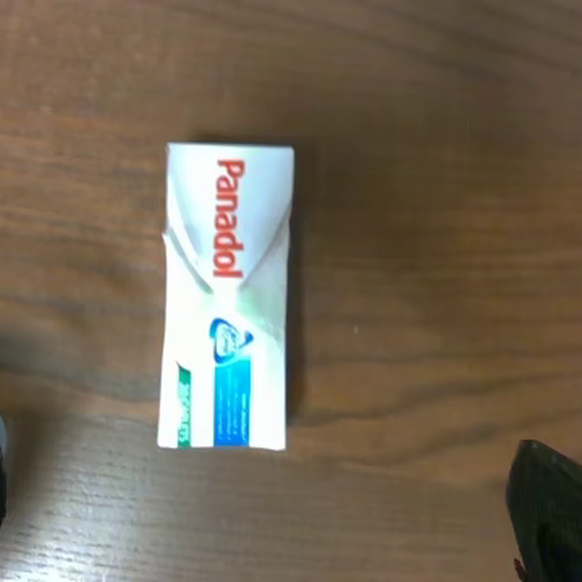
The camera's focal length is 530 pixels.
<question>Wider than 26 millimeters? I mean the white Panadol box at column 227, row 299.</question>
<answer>yes</answer>
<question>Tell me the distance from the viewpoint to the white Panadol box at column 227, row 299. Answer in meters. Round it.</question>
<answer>Depth: 0.20 meters.</answer>
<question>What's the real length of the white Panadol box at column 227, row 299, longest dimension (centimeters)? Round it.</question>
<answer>It measures roughly 12 centimeters.</answer>
